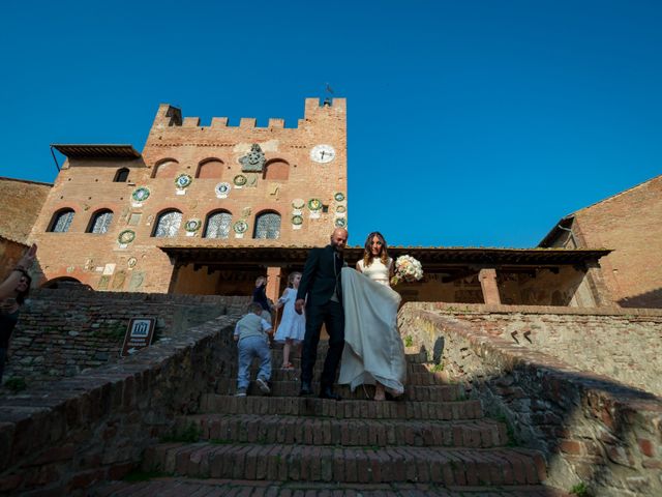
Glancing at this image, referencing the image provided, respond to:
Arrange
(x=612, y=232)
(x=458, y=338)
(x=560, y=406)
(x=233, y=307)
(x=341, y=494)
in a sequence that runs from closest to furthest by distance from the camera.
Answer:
(x=341, y=494), (x=560, y=406), (x=458, y=338), (x=233, y=307), (x=612, y=232)

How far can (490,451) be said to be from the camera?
2.87 meters

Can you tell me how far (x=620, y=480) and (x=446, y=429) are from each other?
1.26 metres

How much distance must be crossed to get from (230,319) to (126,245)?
1239 cm

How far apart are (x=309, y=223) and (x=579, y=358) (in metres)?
11.5

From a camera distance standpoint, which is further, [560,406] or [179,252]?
[179,252]

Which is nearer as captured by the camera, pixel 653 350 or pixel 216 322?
pixel 216 322

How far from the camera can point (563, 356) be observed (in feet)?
25.1

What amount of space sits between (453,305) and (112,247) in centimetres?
1505

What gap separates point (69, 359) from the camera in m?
7.13

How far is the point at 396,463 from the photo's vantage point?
2561 millimetres

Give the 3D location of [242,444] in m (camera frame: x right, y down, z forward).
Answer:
(-0.81, 1.80, 2.94)

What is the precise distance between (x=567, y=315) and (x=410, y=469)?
7621 millimetres

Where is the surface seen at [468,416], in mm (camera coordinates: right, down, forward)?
(1525, 1871, 3566)

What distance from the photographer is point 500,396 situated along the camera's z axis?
136 inches

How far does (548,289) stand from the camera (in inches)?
534

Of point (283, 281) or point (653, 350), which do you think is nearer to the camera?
point (653, 350)

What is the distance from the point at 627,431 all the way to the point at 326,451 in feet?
7.06

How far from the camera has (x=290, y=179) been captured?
677 inches

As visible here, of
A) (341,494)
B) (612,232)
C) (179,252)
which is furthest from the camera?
(612,232)

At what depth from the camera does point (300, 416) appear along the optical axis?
3.45 metres

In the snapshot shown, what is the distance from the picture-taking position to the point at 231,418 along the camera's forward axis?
3271 millimetres

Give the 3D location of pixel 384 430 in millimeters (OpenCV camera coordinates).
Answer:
(506, 1725, 3045)
